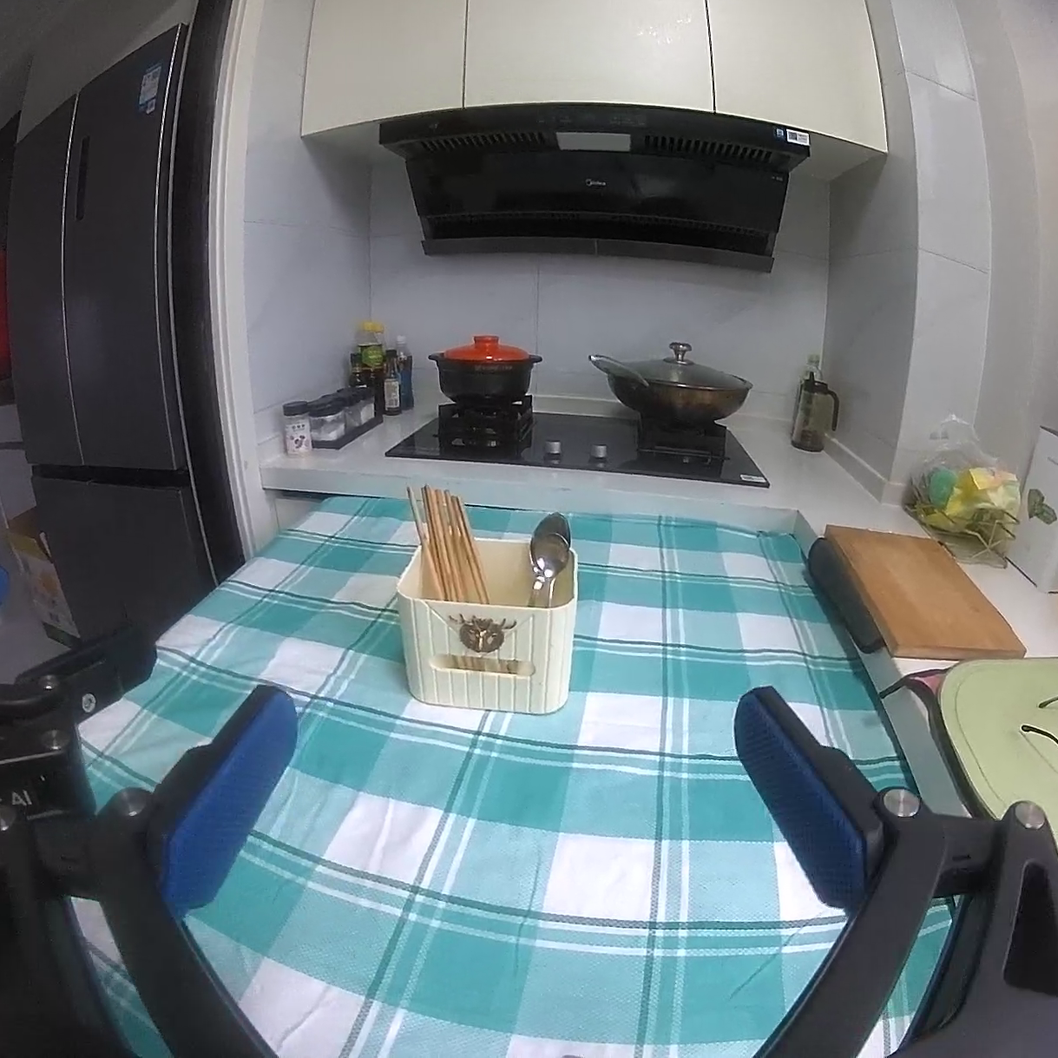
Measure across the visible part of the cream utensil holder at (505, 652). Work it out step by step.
Real span: about 15.5 cm
Opposite edges: (399, 617), (573, 629)
Span in the image = sqrt((573 - 399)^2 + (629 - 617)^2) = 174 px
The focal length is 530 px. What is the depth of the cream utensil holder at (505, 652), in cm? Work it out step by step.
Distance from the camera = focal length * real span / span in the image = 530 * 15.5 / 174 = 47.2 cm
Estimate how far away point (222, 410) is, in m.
0.889
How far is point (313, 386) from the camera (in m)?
1.160
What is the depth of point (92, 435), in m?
1.013
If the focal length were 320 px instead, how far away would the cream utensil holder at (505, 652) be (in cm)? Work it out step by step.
Distance from the camera = focal length * real span / span in the image = 320 * 15.5 / 174 = 28.5 cm
